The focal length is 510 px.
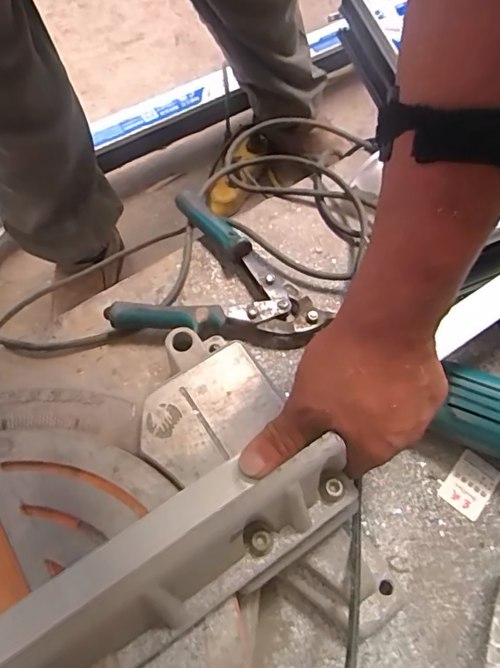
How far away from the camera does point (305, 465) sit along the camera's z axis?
0.279 m

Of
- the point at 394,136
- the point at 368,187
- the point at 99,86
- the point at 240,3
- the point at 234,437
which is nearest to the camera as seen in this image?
the point at 394,136

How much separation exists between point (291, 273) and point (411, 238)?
0.253m

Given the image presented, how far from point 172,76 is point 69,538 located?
96.1 cm

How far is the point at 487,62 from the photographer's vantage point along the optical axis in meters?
0.203

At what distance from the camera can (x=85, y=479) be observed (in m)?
0.330

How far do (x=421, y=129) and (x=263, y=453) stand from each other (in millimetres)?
190

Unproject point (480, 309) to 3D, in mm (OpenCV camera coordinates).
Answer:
(196, -21, 435)

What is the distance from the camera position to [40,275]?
831mm

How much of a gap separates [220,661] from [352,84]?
3.418 feet

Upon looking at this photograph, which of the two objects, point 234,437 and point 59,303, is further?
point 59,303

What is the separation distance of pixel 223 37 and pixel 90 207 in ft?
0.983

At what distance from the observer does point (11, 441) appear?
0.340 meters

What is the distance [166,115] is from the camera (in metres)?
0.859

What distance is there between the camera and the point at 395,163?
0.812 feet

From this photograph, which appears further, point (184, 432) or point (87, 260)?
point (87, 260)

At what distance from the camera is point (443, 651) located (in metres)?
0.357

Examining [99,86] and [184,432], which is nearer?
[184,432]

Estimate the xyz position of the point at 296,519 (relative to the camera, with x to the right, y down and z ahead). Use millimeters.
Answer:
(27, 108, 297)

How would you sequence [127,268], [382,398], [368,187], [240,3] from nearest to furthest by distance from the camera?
1. [382,398]
2. [368,187]
3. [240,3]
4. [127,268]

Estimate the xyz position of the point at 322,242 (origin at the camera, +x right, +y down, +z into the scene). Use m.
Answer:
(0.072, -0.090, 0.505)

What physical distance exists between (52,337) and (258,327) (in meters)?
0.185

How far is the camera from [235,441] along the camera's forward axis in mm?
341
